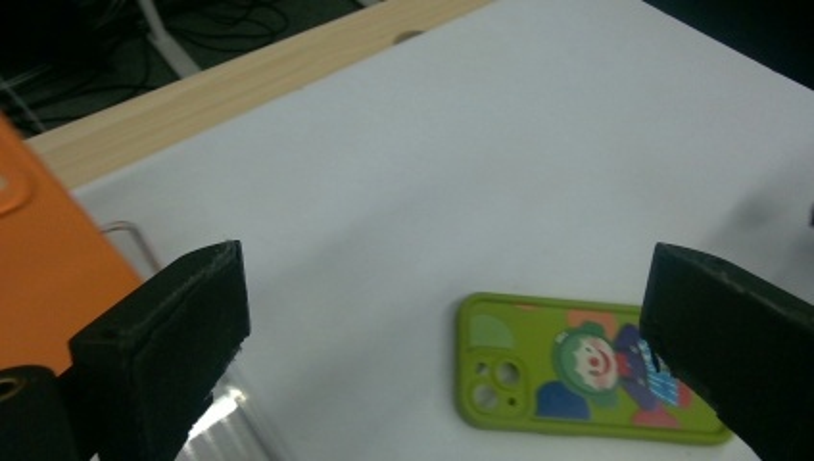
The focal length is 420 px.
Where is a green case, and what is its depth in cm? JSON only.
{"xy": [561, 373], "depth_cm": 23.1}
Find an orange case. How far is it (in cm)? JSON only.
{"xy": [66, 273], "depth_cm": 17.1}
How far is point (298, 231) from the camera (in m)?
0.281
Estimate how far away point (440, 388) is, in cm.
23.3
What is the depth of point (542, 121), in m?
0.353
